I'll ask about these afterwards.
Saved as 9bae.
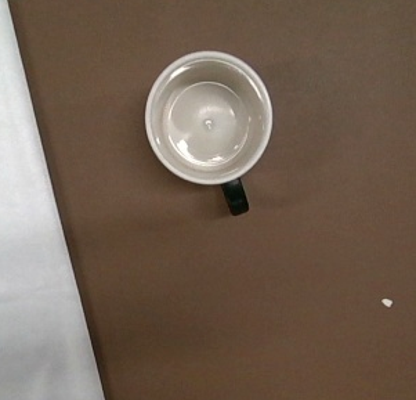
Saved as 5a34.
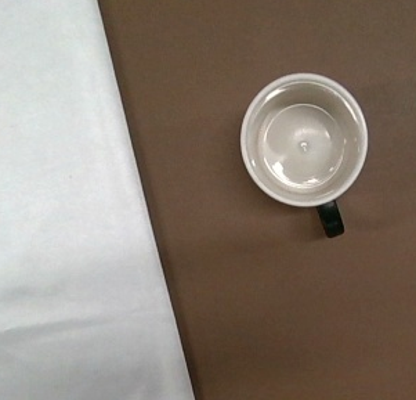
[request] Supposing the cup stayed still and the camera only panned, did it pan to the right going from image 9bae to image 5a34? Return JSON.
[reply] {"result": "no"}
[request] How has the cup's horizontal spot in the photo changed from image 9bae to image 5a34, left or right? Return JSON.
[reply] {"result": "right"}
